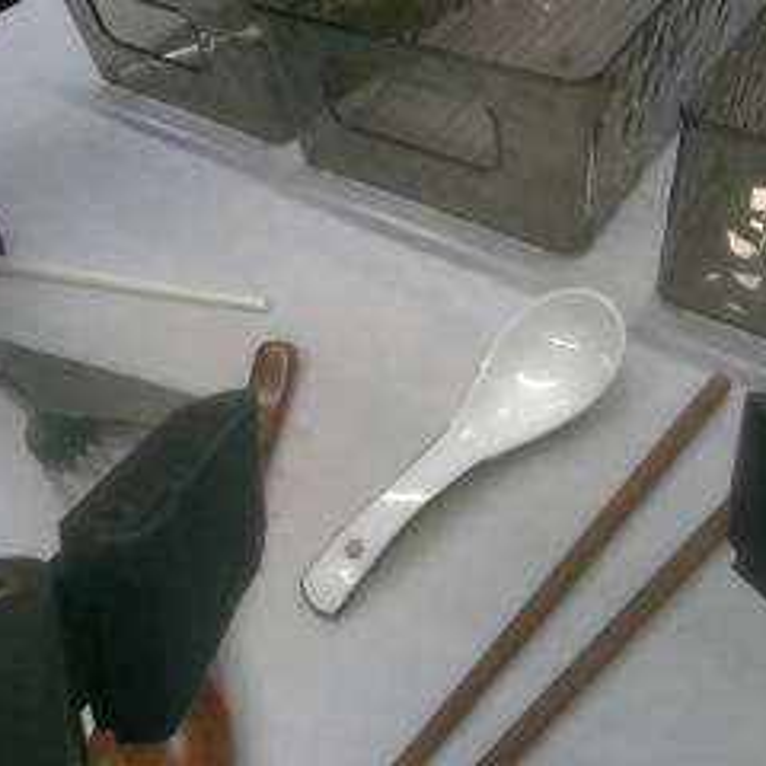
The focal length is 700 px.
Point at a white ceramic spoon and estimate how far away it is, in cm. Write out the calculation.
Pixel: (553, 359)
Opposite edges: (310, 604), (610, 303)
Apparent size = √((610 - 310)² + (604 - 303)²) = 425 px
True size ≈ 14.0 cm
Distance = focal length · true size / apparent size = 700 · 14.0 / 425 = 23.1 cm
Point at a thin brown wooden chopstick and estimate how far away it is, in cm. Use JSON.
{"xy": [675, 438], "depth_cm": 22.3}
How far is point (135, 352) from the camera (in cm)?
27.7
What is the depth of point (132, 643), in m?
0.066
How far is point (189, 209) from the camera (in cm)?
32.9
